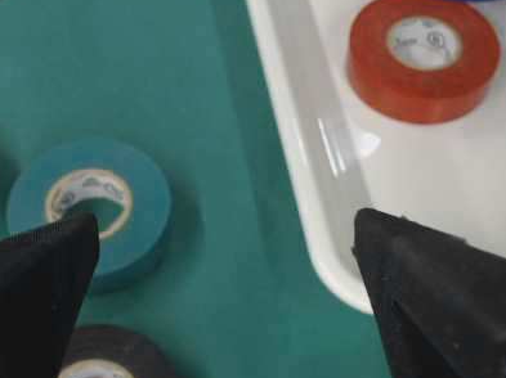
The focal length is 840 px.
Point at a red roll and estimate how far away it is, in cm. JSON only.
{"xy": [424, 54], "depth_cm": 42.0}
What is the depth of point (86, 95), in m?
0.420
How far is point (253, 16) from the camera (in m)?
0.397
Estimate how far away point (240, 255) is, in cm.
37.1
